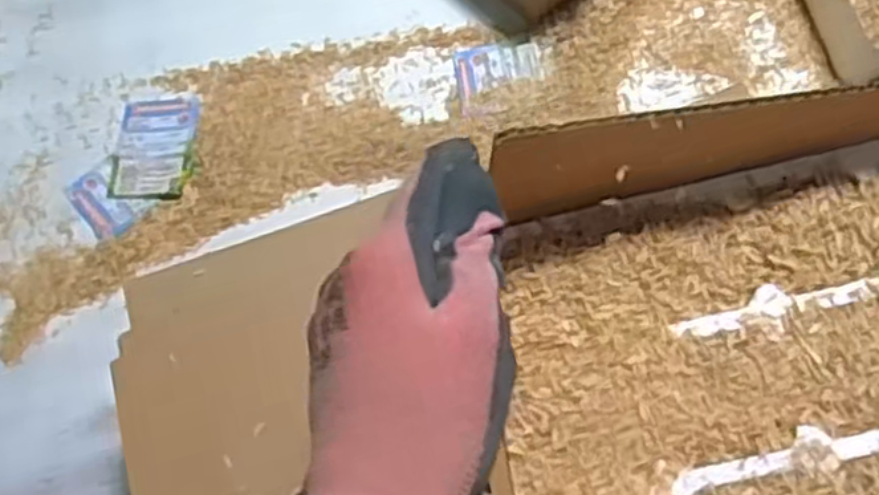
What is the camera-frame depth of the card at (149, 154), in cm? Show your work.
Opposite edges: (165, 98), (142, 200)
Actual size across the view ≈ 8.1 cm
Size in pixels = √((165 - 142)² + (200 - 98)²) = 105 px
Focal length ≈ 920 px
Depth = focal length × actual size / size in pixels = 920 × 8.1 / 105 = 71.0 cm
